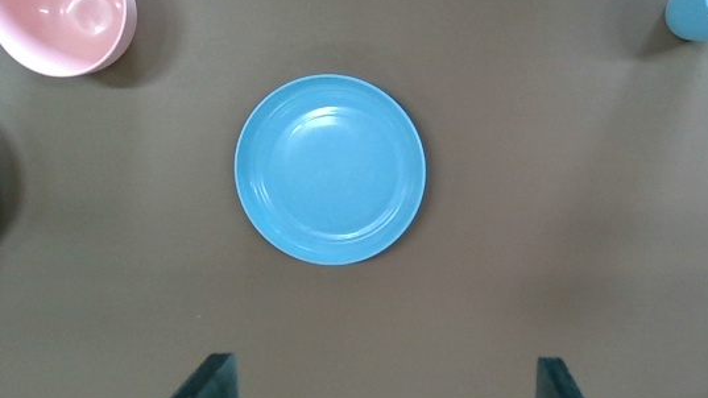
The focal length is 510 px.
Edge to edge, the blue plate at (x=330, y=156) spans 0.200 metres.
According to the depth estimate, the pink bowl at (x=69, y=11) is 0.526 metres from the camera.
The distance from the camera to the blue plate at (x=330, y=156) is 0.548 metres.
